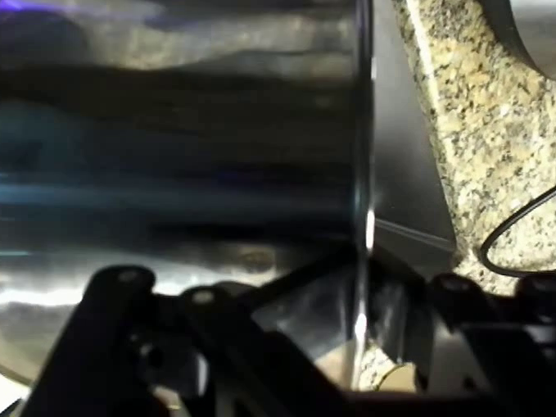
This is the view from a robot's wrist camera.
Operator: Is the gap between the camera and the spot at pixel [214, 263] smaller than 30 centimetres?
Robot: yes
Operator: Is the gap between the camera and the spot at pixel [307, 253] smaller than 9 centimetres?
Robot: no
Operator: Is the gap between the camera and the spot at pixel [31, 355] smaller than 27 centimetres?
Robot: yes
Operator: Is the gap between the camera and the spot at pixel [531, 115] smaller than 40 centimetres?
Robot: no
Operator: Is the gap between the camera and the spot at pixel [96, 40] smaller than 7 centimetres?
Robot: no
Operator: Is the gap between the camera and the spot at pixel [60, 307] smaller than 10 centimetres?
Robot: no
Operator: How far off is the spot at pixel [300, 207] from whoever took this picture? Roughly is fine. Say it as you would aloud.
Robot: fourteen centimetres
Operator: Taking depth into account, what's the distance between the spot at pixel [300, 207] and the spot at pixel [307, 253]? Roughly is fine. Say it as you would aloud.
Robot: one centimetre
